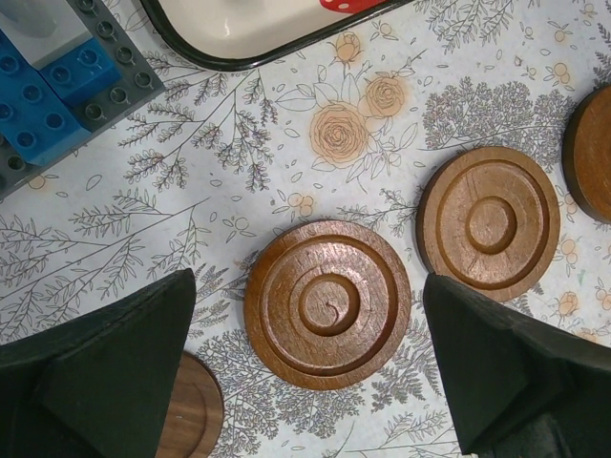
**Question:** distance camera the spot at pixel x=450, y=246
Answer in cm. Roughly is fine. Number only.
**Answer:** 28

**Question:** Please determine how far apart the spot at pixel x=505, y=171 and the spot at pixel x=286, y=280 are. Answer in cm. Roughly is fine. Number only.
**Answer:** 17

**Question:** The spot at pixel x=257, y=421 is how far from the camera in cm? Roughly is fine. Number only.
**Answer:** 26

